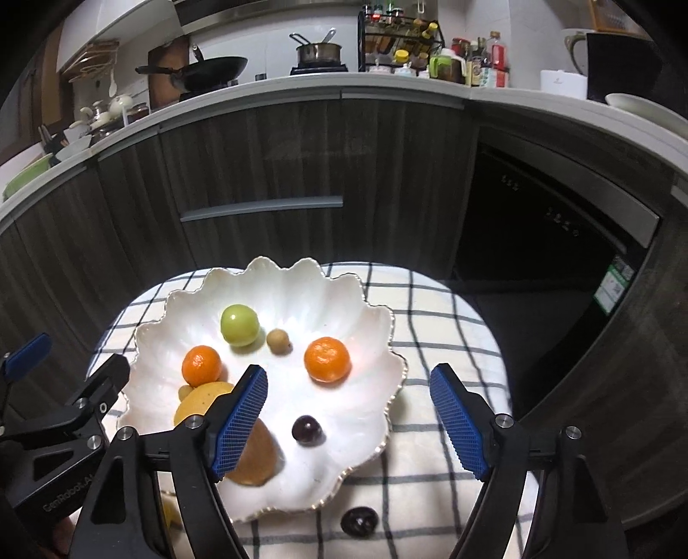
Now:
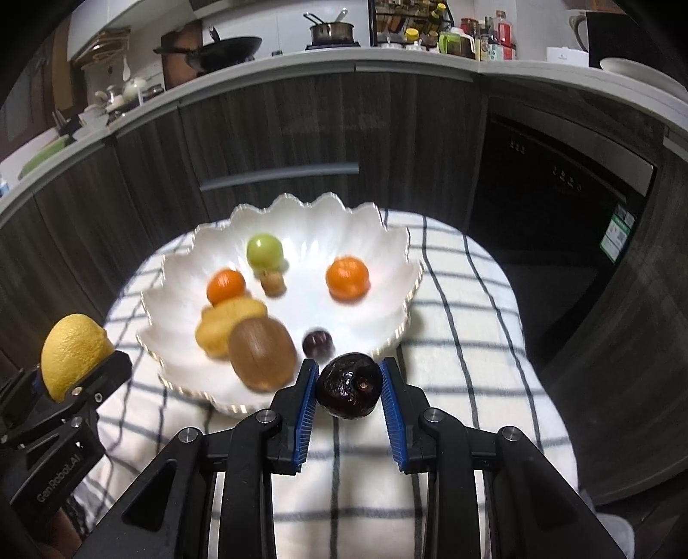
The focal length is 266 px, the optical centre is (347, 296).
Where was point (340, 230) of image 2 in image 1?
[319, 302]
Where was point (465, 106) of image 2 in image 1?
[455, 135]
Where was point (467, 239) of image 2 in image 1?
[455, 298]
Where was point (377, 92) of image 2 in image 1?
[363, 121]
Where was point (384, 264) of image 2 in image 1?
[366, 346]
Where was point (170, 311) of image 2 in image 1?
[147, 390]
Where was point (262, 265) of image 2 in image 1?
[238, 340]
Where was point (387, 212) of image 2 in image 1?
[371, 267]
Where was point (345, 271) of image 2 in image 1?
[324, 358]
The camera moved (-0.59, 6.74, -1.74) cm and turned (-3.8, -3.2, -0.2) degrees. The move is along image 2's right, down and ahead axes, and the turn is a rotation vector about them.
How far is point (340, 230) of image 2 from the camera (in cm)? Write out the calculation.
Match in image 1: (319, 302)
Lens distortion: small
Corrected for the turn = (319, 302) rotated by (3.8, 3.2, 0.2) degrees = (334, 284)
Shift in y = 284 - 230 = 54 px
Pixels from centre = 284 - 296 = -12 px
Depth = (focal length * move down - pixels from centre * move ahead) / shift = (266 * 6.74 - (-12) * (-1.74)) / 54 = (1792.84 - 20.88) / 54 = 1771.96 / 54 = 32.8 cm
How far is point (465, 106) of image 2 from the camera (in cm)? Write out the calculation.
Match in image 1: (455, 135)
Lens distortion: too large to triangulate
Depth ≈ 60.2 cm
